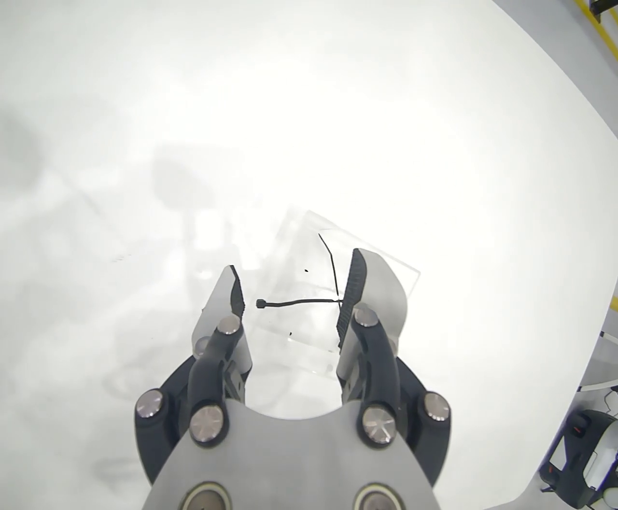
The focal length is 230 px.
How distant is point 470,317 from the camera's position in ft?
0.796

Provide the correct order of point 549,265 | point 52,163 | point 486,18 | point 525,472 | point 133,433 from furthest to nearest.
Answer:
1. point 525,472
2. point 549,265
3. point 486,18
4. point 133,433
5. point 52,163

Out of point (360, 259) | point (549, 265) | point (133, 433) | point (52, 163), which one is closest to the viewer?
point (360, 259)

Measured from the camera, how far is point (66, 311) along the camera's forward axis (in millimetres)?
148

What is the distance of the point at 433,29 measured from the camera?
19.6 cm

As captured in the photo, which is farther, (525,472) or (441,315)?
(525,472)

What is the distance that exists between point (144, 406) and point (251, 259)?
11.6 cm

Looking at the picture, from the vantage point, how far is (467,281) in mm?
235

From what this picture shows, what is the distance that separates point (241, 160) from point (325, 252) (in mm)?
94

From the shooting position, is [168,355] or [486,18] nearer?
[168,355]

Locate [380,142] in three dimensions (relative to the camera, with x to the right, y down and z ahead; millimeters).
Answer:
(67, -91, 193)

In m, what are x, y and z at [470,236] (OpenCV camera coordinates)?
(0.172, -0.015, 0.230)

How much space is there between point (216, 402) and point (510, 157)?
33.3 cm

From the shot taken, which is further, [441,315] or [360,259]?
[441,315]

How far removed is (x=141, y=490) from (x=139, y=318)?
0.147 metres

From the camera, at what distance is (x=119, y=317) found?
0.157m

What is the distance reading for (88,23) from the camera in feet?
0.426

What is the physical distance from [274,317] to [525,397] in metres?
0.369

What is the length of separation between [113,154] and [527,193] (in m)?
0.392

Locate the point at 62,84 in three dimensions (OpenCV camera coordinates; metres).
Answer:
(-0.149, -0.105, 0.132)

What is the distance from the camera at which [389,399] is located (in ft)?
0.202

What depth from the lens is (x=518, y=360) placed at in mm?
274

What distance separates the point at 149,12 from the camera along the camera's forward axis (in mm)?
139
